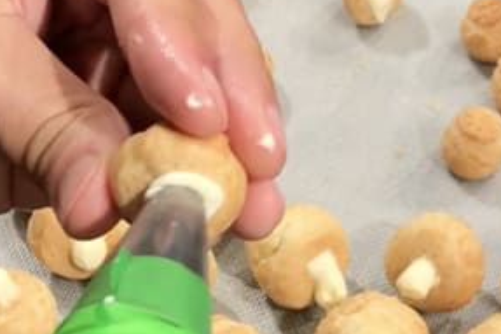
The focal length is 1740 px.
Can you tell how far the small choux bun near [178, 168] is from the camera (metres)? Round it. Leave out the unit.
0.44
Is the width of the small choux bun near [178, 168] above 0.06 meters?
No.
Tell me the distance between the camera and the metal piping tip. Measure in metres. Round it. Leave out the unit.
0.41
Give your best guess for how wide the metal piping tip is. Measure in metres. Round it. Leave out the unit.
0.02
